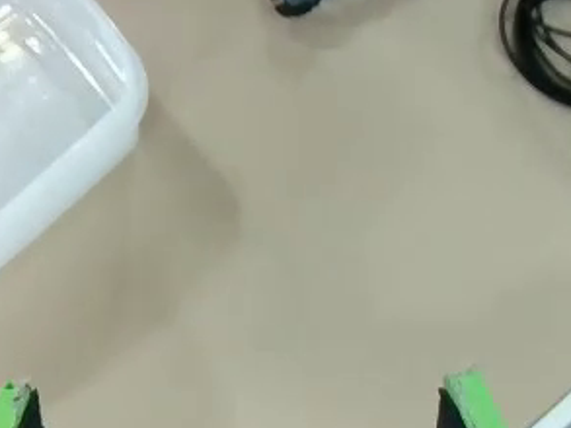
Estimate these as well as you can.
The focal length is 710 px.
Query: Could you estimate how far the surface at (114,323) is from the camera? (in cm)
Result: 51 cm
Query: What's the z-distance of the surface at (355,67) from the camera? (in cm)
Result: 55 cm
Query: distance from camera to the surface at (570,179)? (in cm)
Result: 54 cm
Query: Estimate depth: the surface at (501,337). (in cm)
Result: 51 cm
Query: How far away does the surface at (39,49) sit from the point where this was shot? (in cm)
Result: 54 cm
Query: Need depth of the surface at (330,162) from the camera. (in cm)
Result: 54 cm
